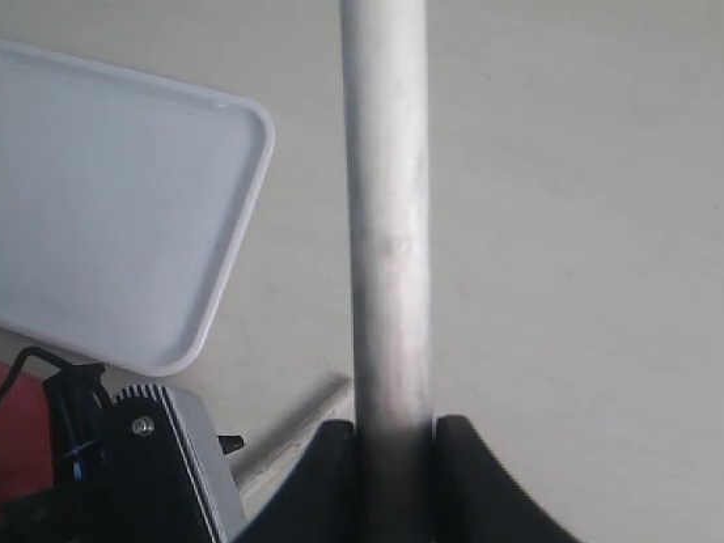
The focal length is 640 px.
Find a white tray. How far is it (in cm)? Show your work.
Position in the image: (114, 177)
Endpoints: (58, 344), (126, 70)
Size in the image = √((126 - 58)² + (344 - 70)²) = 282 px
Actual size ≈ 20.0 cm
Distance from the camera = focal length · actual size / size in the image = 640 · 20.0 / 282 = 45.4 cm
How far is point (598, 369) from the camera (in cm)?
38.5
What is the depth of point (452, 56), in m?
0.441
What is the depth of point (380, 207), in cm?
9.9
